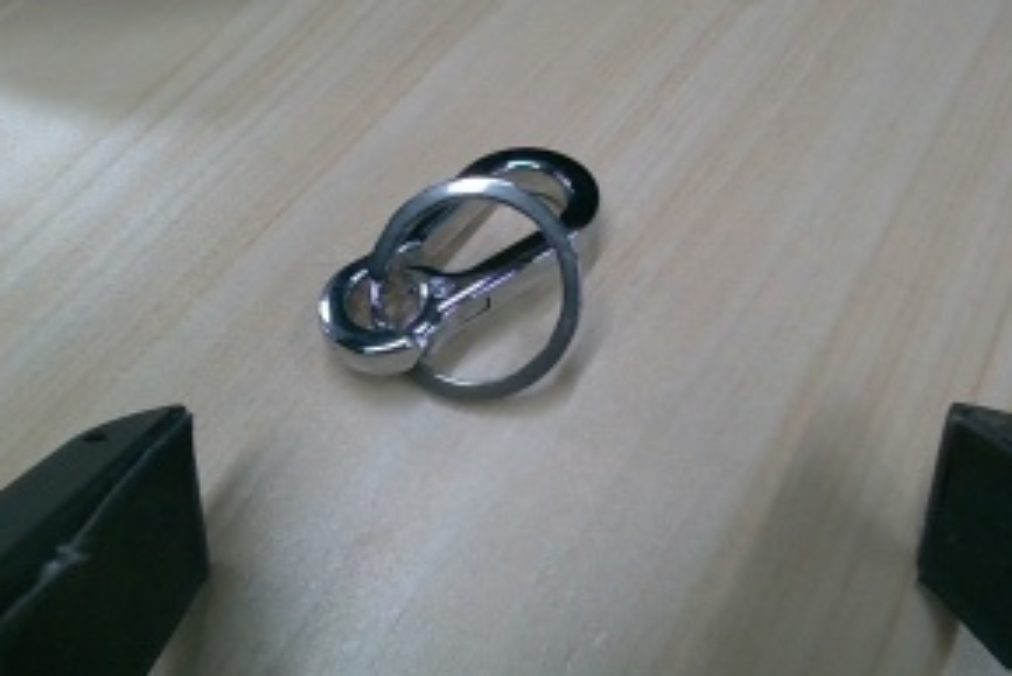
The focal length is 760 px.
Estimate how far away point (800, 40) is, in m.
0.143
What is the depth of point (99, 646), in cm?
6.6
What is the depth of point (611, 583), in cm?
9.7
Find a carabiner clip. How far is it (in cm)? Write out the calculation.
Pixel: (418, 302)
Edges: (373, 248), (579, 289)
Apparent size = √((579 - 373)² + (289 - 248)²) = 210 px
Actual size ≈ 2.9 cm
Depth = focal length · actual size / apparent size = 760 · 2.9 / 210 = 10.5 cm
